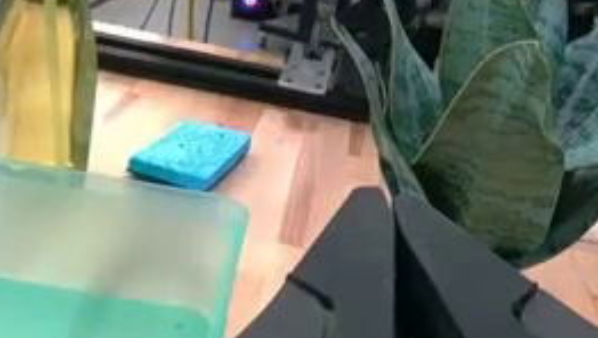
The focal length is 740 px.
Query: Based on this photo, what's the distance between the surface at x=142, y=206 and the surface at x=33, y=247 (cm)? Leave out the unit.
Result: 5.8
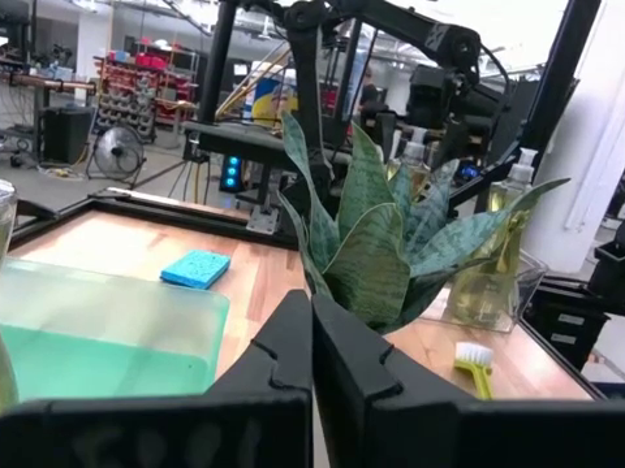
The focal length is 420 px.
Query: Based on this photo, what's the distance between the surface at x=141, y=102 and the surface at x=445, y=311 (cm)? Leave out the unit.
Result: 375.5
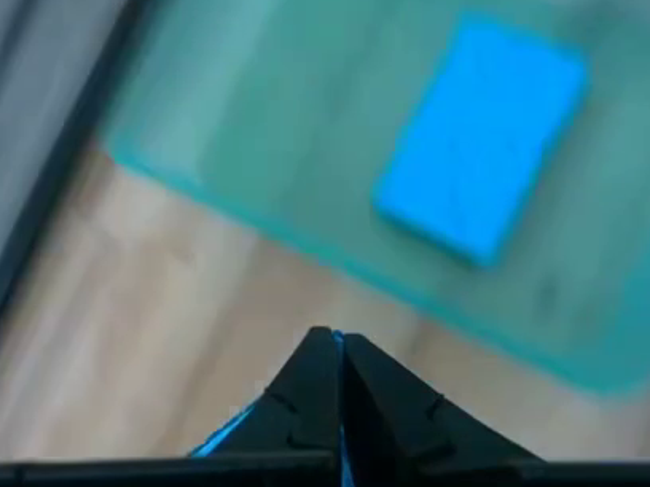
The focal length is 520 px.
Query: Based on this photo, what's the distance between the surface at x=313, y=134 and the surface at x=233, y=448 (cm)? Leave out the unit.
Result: 23.6
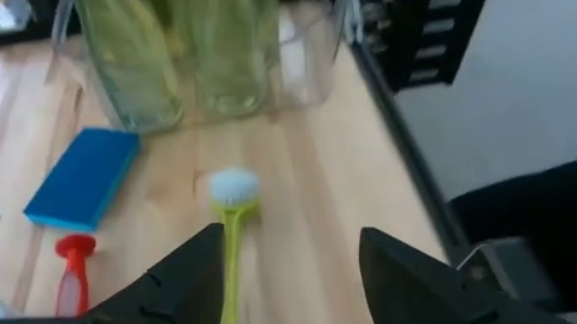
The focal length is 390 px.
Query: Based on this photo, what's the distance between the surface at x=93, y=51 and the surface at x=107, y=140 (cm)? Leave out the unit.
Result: 8.4
